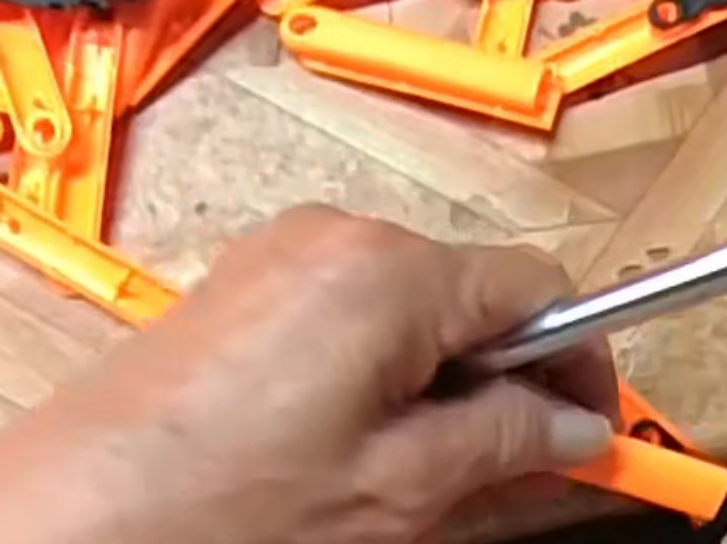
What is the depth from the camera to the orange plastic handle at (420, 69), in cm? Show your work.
Edge pixels: (279, 28), (561, 102)
Real span parallel to the image plane ≈ 8.1 cm
Apparent span = √((561 - 279)² + (102 - 28)²) = 292 px
Focal length ≈ 1100 px
Depth = focal length · real span / apparent span = 1100 · 8.1 / 292 = 30.5 cm
